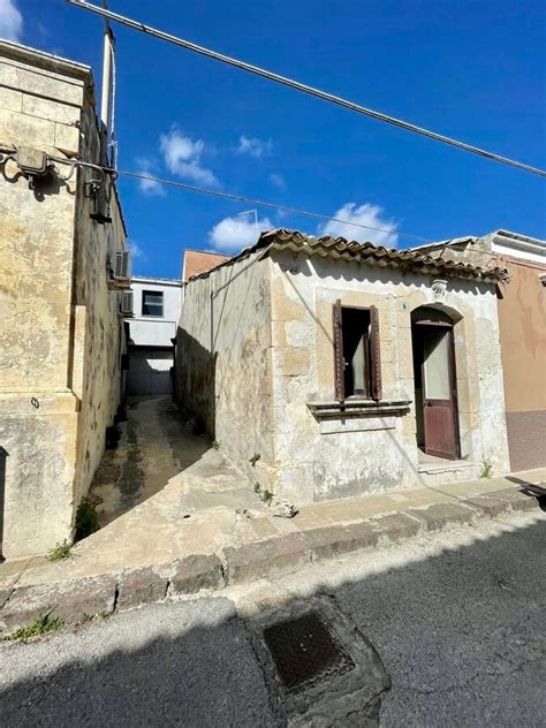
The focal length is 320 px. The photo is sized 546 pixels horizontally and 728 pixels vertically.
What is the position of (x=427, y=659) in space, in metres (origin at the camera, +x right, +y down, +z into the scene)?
(1.09, 2.08, 2.23)

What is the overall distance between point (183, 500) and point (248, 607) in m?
2.29

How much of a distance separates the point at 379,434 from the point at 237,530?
270 centimetres

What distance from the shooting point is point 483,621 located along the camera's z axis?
103 inches

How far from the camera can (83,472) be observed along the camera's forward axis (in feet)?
13.3

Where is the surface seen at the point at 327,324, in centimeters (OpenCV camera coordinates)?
(88, -64, 505)

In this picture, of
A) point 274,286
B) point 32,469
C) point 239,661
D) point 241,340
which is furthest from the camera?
point 241,340

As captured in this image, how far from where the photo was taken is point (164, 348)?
1958 centimetres

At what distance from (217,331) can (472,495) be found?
20.4ft

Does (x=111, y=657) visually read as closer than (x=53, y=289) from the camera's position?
Yes

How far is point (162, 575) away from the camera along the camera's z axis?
2879 millimetres

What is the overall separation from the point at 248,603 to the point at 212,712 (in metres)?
0.93

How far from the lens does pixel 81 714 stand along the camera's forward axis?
1839 mm

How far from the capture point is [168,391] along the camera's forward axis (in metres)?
19.4

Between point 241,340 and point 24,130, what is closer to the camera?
point 24,130

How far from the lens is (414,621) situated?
8.51 ft

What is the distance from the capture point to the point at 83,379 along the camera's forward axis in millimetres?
3627

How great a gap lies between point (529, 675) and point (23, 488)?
439 cm

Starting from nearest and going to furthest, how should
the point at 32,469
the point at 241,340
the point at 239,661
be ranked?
the point at 239,661 → the point at 32,469 → the point at 241,340

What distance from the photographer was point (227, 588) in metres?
2.99

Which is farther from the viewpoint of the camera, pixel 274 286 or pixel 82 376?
pixel 274 286

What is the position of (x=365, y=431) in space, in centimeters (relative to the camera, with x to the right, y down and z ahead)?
(149, 108, 508)

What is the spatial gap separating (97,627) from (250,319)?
436 centimetres
